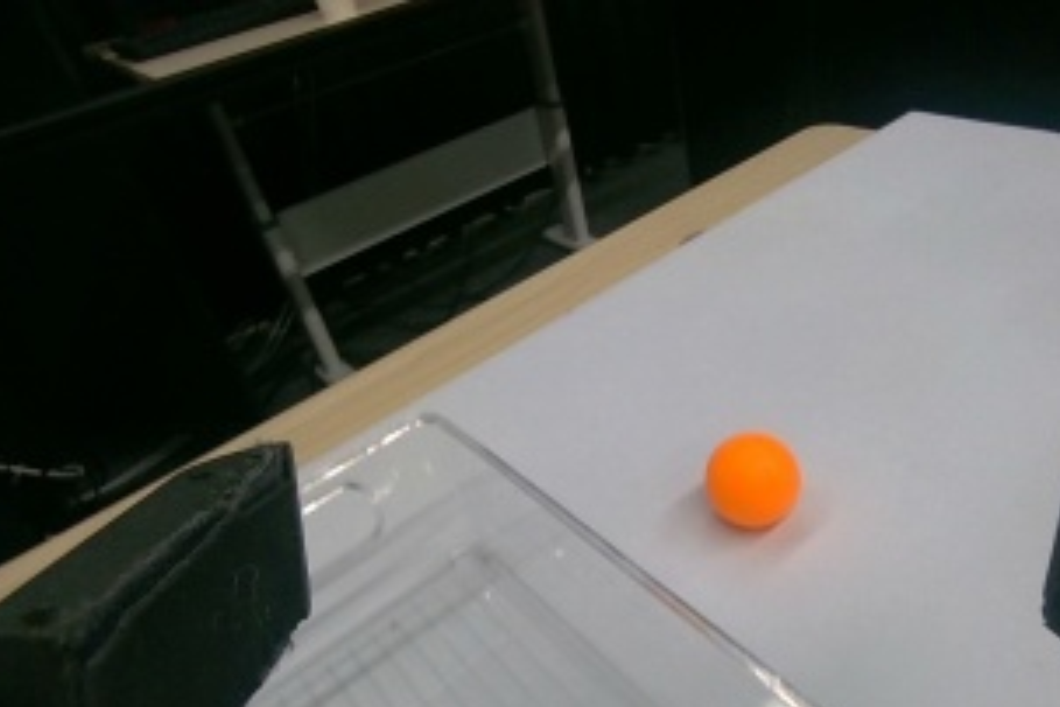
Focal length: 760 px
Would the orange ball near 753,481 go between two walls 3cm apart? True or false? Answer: false
